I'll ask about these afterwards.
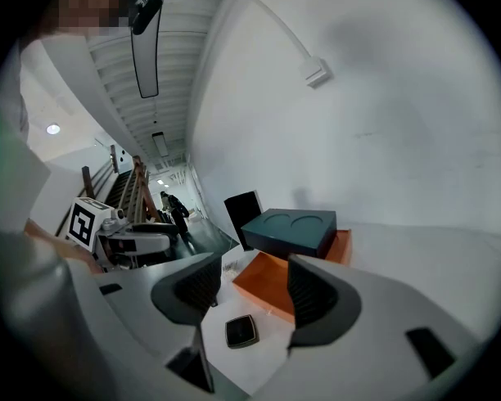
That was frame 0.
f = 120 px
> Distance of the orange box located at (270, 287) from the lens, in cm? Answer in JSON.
{"value_cm": 29}
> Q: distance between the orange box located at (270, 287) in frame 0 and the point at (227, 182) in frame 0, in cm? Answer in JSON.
{"value_cm": 119}
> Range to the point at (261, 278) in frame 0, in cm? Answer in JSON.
{"value_cm": 34}
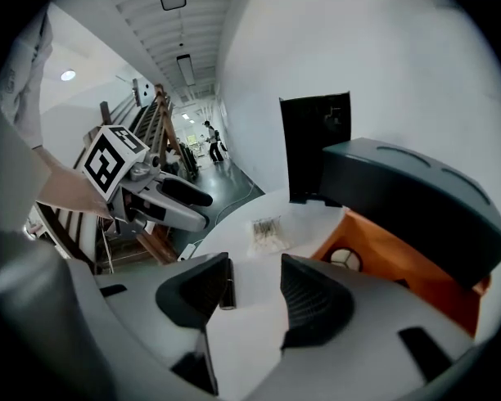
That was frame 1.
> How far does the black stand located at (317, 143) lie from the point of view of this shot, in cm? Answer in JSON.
{"value_cm": 21}
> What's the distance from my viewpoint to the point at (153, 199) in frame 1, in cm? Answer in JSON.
{"value_cm": 13}
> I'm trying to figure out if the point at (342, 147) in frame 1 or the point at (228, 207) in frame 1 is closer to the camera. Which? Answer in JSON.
{"value": "point at (342, 147) in frame 1"}
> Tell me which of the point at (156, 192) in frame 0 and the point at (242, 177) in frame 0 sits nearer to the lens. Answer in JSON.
{"value": "point at (242, 177) in frame 0"}
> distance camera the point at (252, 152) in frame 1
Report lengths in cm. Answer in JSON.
{"value_cm": 161}
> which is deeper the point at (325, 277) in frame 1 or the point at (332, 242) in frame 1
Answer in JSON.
{"value": "point at (332, 242) in frame 1"}
